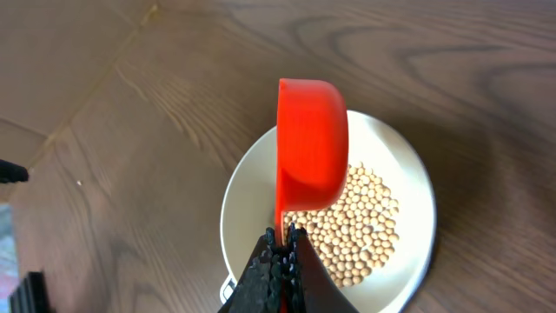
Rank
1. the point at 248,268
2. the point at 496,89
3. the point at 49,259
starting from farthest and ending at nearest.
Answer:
the point at 49,259 > the point at 496,89 > the point at 248,268

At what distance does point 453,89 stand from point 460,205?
0.409 ft

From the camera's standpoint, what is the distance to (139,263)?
16.53 inches

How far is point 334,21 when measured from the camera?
16.65 inches

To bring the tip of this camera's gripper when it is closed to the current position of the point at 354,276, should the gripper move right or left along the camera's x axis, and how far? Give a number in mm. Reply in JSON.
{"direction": "right", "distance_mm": 67}

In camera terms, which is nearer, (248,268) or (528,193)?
(248,268)

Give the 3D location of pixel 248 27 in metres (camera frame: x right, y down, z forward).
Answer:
(-0.049, -0.238, 0.524)

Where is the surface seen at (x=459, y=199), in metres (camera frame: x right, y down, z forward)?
(0.168, 0.041, 0.256)

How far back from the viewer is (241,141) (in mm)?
417

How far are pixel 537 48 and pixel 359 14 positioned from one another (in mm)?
213

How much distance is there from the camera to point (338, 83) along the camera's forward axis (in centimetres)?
37.4

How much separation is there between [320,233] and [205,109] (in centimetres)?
31.9

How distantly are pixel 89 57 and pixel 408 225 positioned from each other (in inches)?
33.05

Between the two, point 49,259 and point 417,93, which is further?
point 49,259

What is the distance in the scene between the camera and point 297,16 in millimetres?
469

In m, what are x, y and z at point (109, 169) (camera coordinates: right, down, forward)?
(-0.333, 0.028, 0.562)

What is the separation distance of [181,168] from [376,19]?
366 mm

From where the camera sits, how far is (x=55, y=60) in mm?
690

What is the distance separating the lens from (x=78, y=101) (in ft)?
2.489

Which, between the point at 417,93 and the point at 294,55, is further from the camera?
the point at 294,55

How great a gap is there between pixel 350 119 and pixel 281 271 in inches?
6.93

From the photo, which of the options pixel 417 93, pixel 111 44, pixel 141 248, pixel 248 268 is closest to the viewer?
pixel 248 268

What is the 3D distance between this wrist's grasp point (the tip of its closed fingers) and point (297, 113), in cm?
5.0

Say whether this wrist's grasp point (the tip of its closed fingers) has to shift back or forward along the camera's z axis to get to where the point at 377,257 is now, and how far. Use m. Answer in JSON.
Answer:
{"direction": "forward", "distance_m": 0.136}

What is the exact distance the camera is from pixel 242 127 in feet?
1.403

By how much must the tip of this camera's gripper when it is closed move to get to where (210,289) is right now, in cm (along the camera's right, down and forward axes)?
(-7.9, 13.0, 24.8)

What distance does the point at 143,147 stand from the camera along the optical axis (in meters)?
0.533
